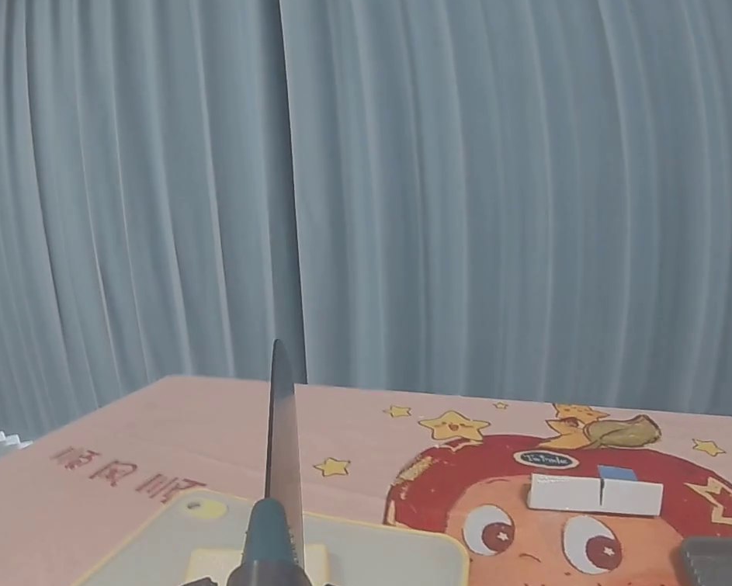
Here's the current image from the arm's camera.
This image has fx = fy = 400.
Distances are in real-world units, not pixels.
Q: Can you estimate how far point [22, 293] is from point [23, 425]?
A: 0.89 metres
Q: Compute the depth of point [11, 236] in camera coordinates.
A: 1.52 metres
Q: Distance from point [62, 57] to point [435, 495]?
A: 1.98 metres
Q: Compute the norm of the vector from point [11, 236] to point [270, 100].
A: 1.51 metres
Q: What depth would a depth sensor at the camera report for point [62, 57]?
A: 1.29 metres
